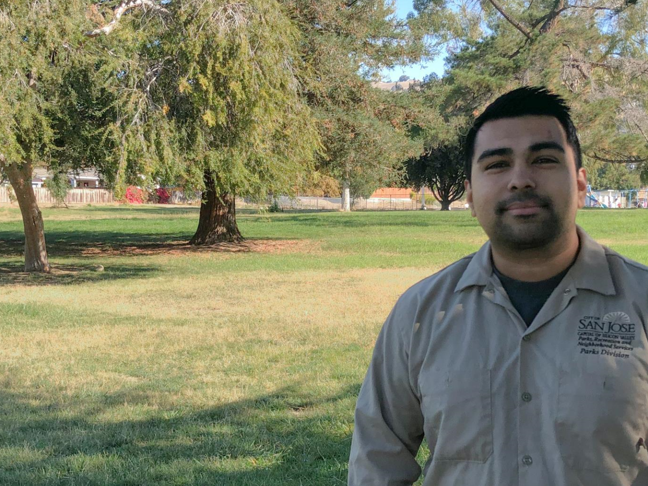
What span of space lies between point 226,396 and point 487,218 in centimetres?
565

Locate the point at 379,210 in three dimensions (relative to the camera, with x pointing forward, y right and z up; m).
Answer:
(66.96, 4.43, 2.55)

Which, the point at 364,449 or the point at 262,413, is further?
the point at 262,413

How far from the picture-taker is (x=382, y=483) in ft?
6.83

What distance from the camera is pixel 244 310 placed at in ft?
41.6

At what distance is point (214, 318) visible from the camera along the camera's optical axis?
11875mm

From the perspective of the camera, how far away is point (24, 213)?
656 inches

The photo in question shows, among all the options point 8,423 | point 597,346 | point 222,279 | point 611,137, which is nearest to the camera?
point 597,346

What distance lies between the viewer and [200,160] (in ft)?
48.7

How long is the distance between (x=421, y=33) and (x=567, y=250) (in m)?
22.2

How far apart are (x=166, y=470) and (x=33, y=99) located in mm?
10024

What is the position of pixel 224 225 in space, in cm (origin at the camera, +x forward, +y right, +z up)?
(2652, -309, 53)

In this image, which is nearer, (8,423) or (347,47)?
(8,423)

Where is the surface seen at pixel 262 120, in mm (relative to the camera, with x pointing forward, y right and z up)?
(14755, -1062, 2106)

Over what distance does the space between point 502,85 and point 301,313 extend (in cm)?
1347

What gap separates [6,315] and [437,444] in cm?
1137

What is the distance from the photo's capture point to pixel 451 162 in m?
62.7

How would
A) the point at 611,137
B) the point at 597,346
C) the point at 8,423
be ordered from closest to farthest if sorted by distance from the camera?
the point at 597,346, the point at 8,423, the point at 611,137

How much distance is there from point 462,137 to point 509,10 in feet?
64.5

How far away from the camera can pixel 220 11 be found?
14051 mm

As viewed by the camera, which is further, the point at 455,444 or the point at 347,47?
the point at 347,47

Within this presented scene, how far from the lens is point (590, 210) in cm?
5332

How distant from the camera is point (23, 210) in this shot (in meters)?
16.8
